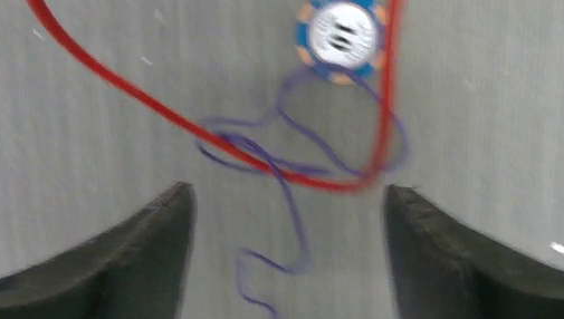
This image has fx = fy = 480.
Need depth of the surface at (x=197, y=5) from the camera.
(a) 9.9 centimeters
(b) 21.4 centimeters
(b) 21.4 centimeters
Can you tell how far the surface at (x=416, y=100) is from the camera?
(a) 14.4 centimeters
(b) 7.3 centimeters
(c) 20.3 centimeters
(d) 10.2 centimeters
(c) 20.3 centimeters
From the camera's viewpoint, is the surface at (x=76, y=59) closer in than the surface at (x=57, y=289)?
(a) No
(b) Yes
(a) No
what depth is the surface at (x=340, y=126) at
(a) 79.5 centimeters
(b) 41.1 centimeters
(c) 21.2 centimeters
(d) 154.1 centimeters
(c) 21.2 centimeters
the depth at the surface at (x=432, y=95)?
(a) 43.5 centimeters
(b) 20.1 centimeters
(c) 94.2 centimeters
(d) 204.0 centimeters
(b) 20.1 centimeters
